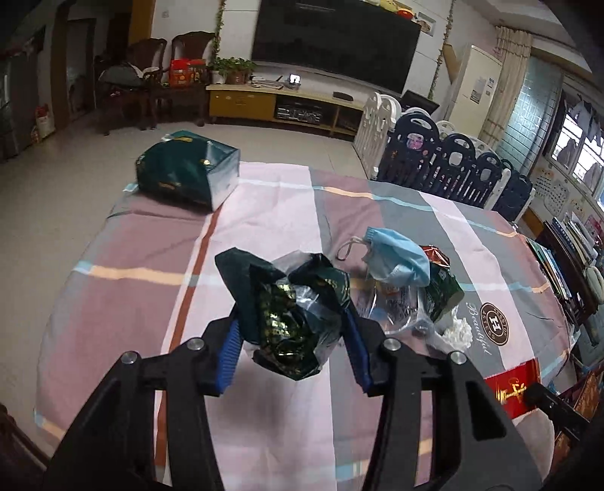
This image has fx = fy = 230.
> Find the depth of point 164,170. Give it in meters.
0.292
> Which of these two is further from the camera: the crumpled dark green foil wrapper at 290,313, point 158,93? Don't guess: give can't see it if it isn't shown.
point 158,93
> Find a striped tablecloth and give the pixel. Don't guess: give can't see it if it isn't shown.
264,415
> Locate a blue face mask and estimate the distance from the camera (meters). Don't guess: give can't see it if it isn't shown.
396,259, 0.227 m
> What distance is there between point 338,298 and point 236,261 in meters?
0.050
